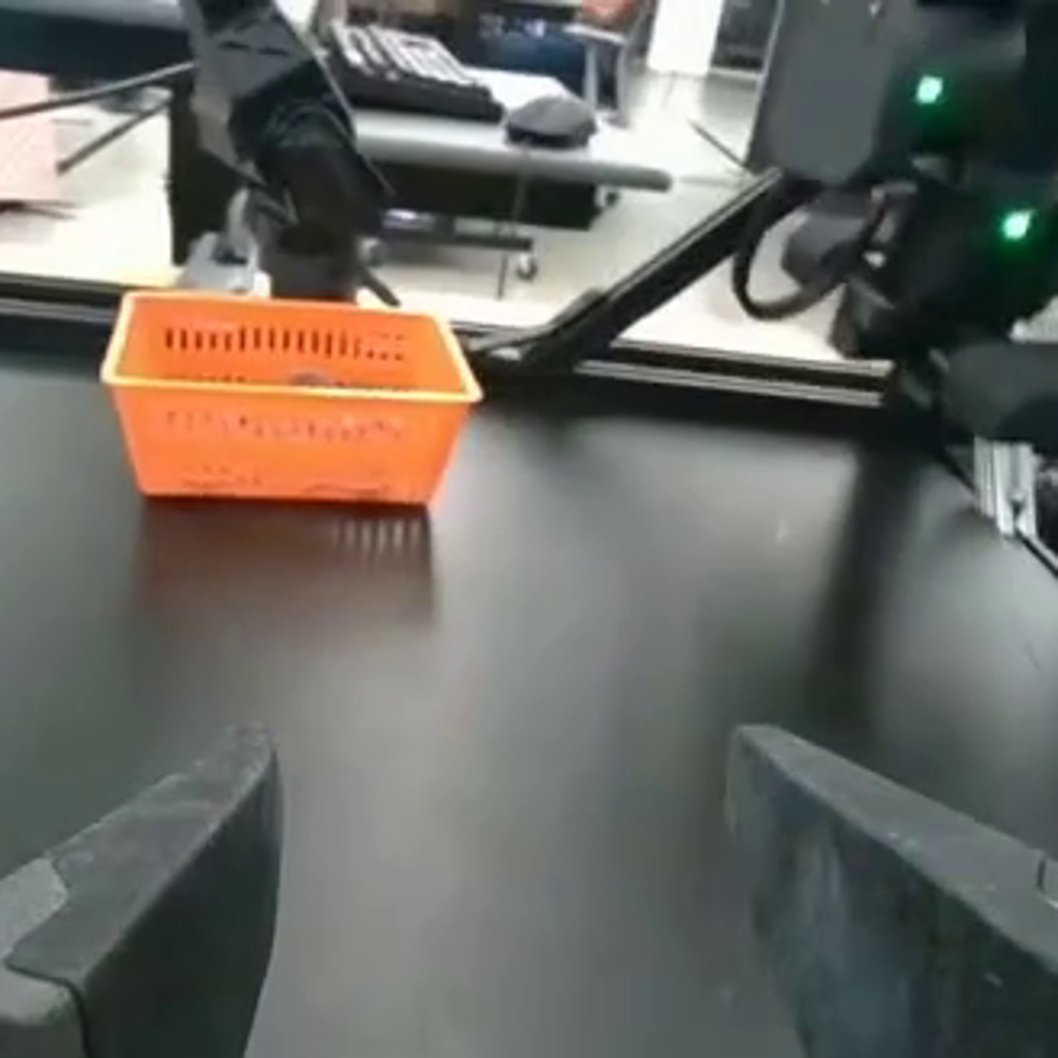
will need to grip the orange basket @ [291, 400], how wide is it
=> Around 14 cm.
